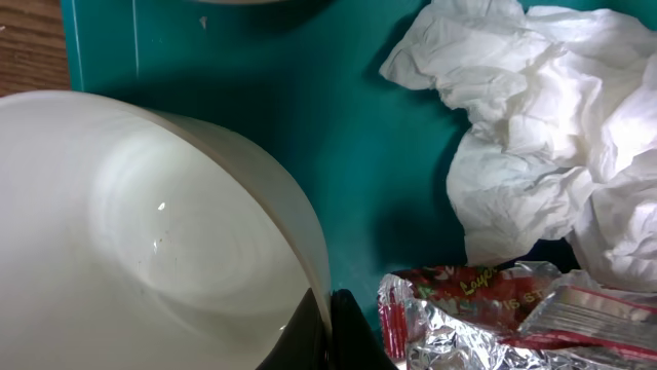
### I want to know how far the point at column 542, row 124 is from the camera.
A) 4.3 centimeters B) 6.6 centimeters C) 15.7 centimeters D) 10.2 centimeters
D

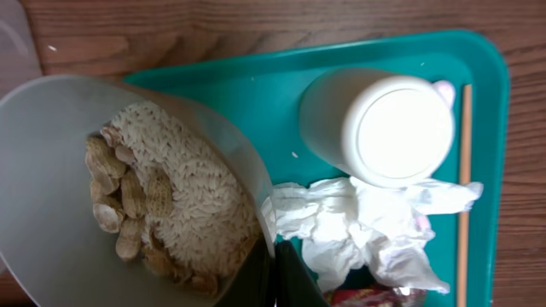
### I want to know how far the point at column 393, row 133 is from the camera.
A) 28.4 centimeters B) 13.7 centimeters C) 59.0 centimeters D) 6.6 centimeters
B

